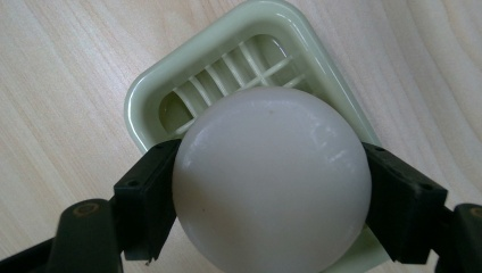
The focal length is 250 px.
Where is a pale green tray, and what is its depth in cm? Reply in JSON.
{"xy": [258, 49], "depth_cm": 10.7}
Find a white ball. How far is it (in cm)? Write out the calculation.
Location: (272, 182)
Opposite edges: (173, 180), (370, 180)
Apparent size = 370 - 173 = 197 px
True size ≈ 5.9 cm
Distance from the camera = focal length · true size / apparent size = 250 · 5.9 / 197 = 7.5 cm
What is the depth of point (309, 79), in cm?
9.6
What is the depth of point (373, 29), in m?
0.118
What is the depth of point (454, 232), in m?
0.060
